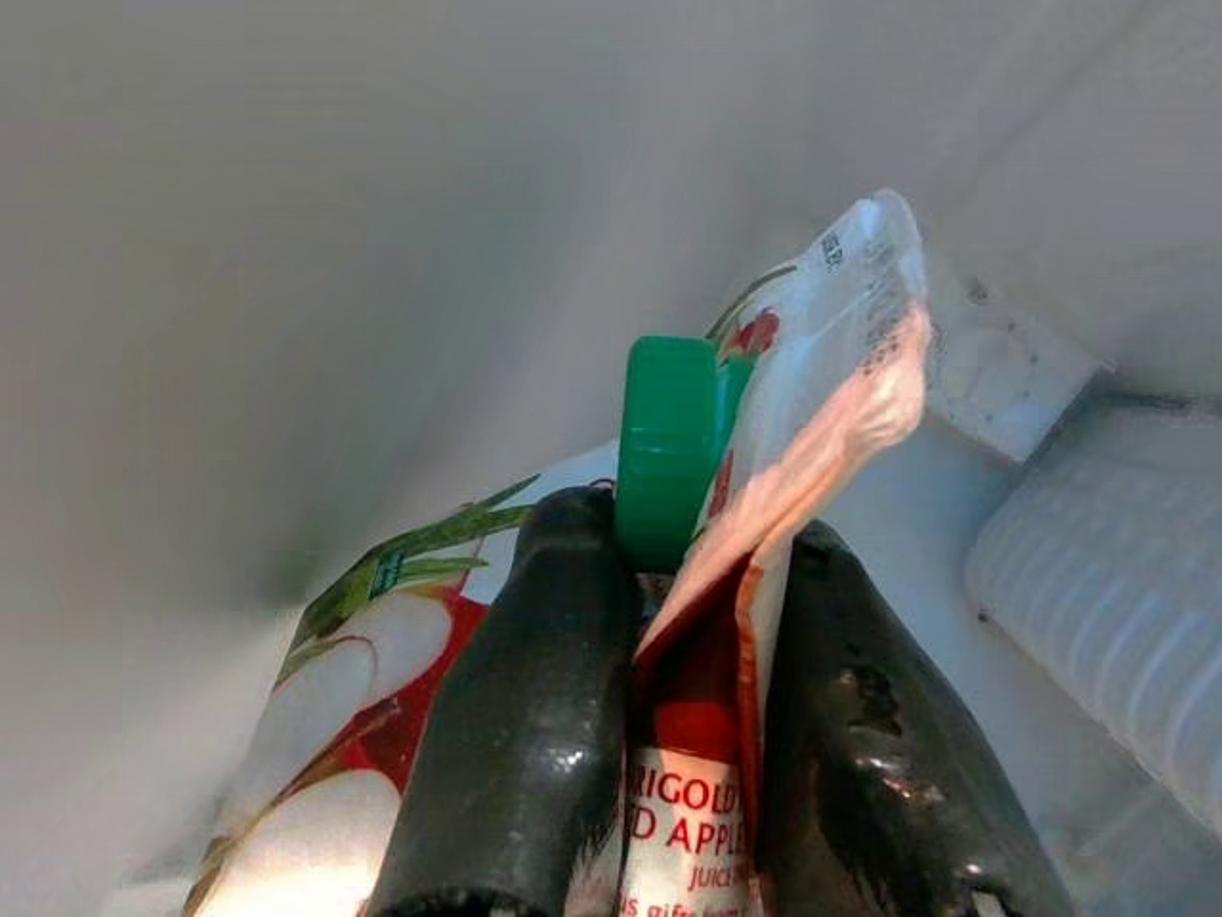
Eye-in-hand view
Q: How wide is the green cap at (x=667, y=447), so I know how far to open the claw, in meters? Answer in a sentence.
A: The green cap at (x=667, y=447) is approximately 0.010 meters in width.
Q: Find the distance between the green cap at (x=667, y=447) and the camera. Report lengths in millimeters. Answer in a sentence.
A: The z-distance from the camera to the green cap at (x=667, y=447) is 78 millimeters.
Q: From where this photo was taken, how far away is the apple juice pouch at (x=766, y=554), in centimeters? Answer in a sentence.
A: The apple juice pouch at (x=766, y=554) lies at roughly 6.3 centimeters from the camera.
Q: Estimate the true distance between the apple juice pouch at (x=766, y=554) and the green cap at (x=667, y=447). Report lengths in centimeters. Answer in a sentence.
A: The 3D distance between the apple juice pouch at (x=766, y=554) and the green cap at (x=667, y=447) comes to 1.9 centimeters.
